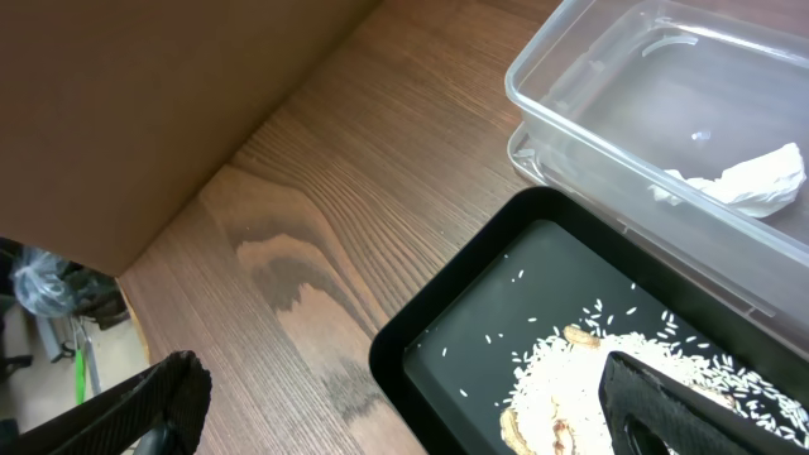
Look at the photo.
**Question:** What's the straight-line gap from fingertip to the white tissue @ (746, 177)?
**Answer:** The gap is 27.2 centimeters.

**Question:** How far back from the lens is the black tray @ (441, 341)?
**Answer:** 32.0 centimeters.

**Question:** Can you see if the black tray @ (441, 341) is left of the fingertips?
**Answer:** No.

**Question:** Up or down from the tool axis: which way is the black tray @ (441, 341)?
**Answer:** Move the gripper down.

